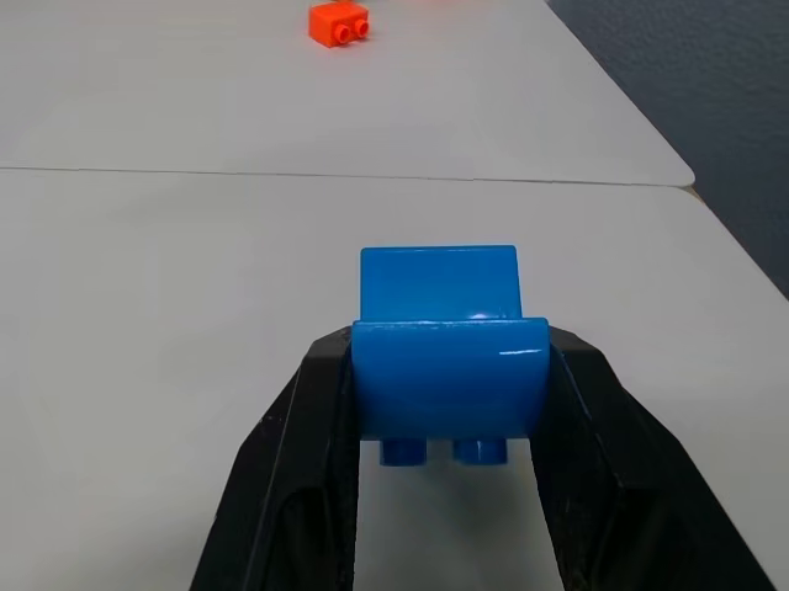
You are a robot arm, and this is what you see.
d(the orange brick near (x=338, y=24), the blue toy brick near (x=450, y=357))	30.7 cm
the orange brick near (x=338, y=24) camera distance	31.5 cm
the blue toy brick near (x=450, y=357)_width	3.1 cm
the blue toy brick near (x=450, y=357) depth value	7.7 cm
